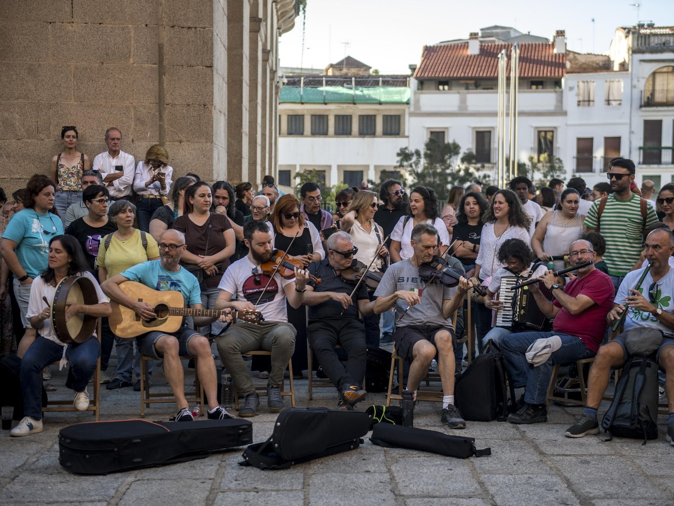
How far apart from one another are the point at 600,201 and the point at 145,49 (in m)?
5.26

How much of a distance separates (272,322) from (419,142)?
129ft

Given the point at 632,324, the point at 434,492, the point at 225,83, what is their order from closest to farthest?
the point at 434,492
the point at 632,324
the point at 225,83

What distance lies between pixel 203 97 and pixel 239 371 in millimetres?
4165

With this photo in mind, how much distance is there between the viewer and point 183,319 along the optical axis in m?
6.38

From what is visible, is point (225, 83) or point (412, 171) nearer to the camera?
point (225, 83)

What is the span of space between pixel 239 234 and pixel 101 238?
1578mm

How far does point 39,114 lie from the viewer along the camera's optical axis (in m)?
9.30

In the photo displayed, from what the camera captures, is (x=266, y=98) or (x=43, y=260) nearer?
(x=43, y=260)

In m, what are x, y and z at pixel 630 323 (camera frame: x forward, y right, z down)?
(6.18, 2.21, 0.54)

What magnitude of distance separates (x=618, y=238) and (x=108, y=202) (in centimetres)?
501

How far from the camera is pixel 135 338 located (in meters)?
6.39

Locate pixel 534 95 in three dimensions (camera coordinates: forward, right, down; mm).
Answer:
(45012, 10864, -8657)

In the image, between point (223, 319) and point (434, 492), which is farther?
point (223, 319)

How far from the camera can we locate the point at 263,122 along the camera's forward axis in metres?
18.4

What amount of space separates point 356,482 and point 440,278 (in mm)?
2204

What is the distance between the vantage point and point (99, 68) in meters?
9.31

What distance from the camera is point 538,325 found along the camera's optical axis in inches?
266

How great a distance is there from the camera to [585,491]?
454 centimetres

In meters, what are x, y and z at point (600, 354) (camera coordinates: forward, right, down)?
(5.94, 1.91, 0.73)

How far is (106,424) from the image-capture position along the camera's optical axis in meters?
5.01

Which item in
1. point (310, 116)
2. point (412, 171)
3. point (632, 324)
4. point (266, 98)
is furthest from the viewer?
point (310, 116)

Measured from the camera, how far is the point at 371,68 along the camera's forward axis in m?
55.3
